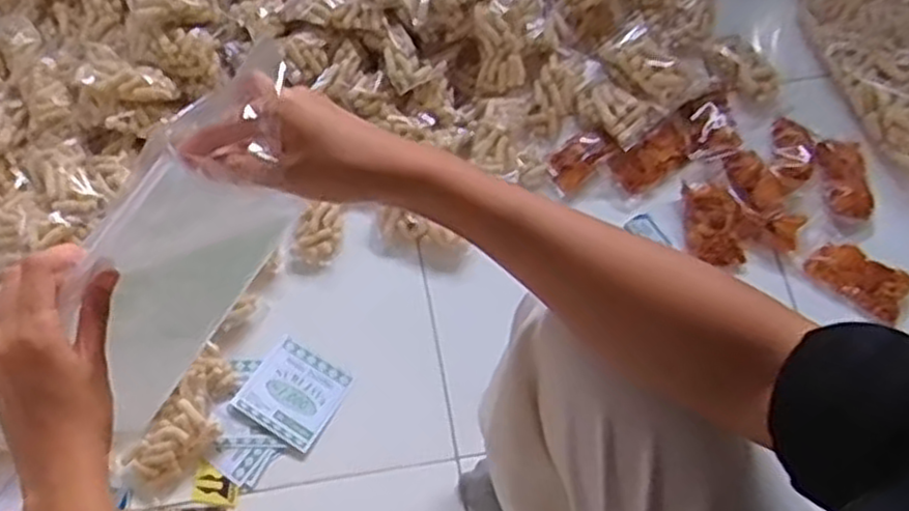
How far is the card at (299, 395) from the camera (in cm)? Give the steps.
Edges: (256, 368), (331, 419)
Physical size ≈ 9.8 cm
Size in the image = sqrt((331 - 256)^2 + (419 - 368)^2) = 91 px
Focal length ≈ 760 px
Distance = focal length * physical size / size in the image = 760 * 9.8 / 91 = 81.8 cm
